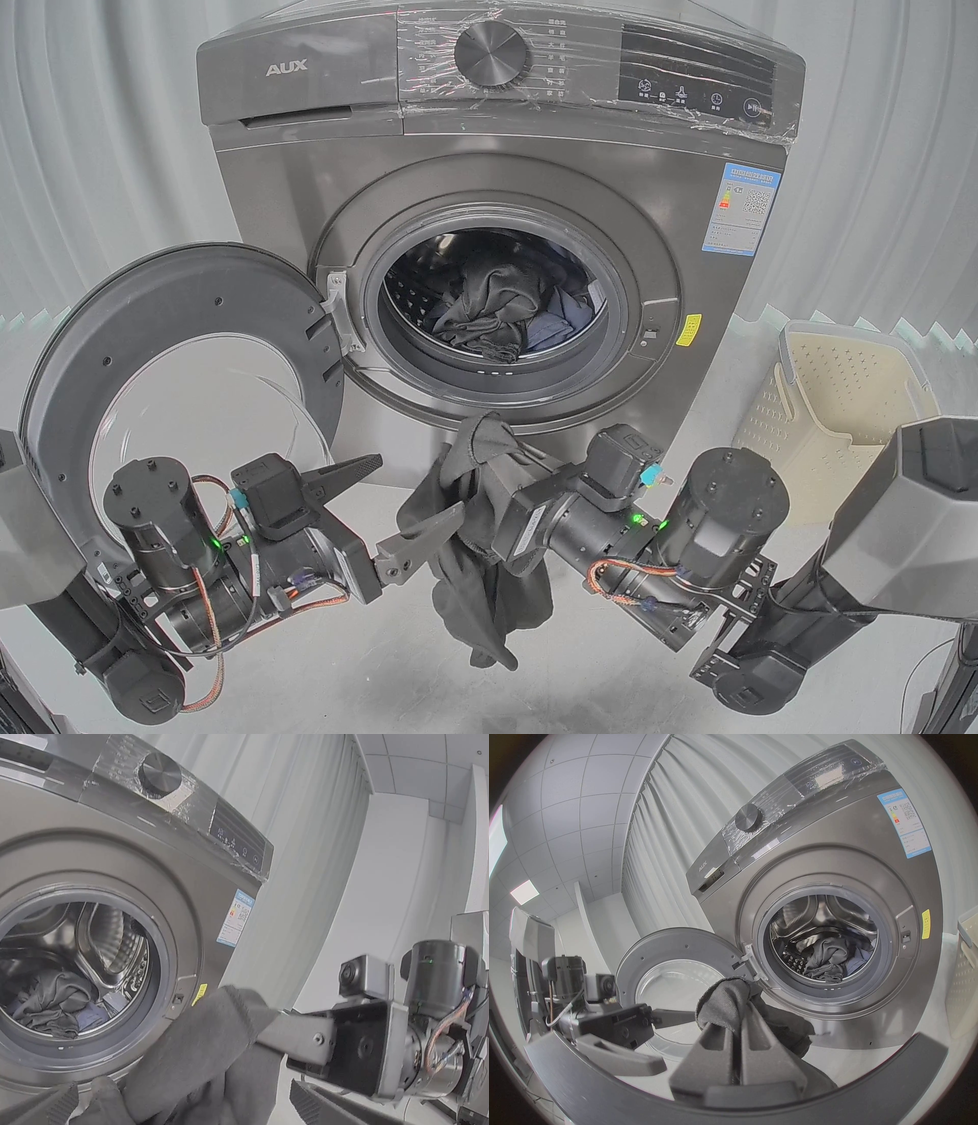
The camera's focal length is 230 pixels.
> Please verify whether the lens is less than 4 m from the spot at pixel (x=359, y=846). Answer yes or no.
Yes
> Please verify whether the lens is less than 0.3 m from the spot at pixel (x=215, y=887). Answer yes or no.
No
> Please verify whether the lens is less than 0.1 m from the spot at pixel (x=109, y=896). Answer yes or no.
No
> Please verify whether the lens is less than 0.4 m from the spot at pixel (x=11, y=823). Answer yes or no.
Yes
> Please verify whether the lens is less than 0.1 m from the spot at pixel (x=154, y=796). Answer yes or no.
No
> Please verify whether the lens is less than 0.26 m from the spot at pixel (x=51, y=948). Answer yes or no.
No
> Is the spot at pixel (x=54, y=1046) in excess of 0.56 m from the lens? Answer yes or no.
No
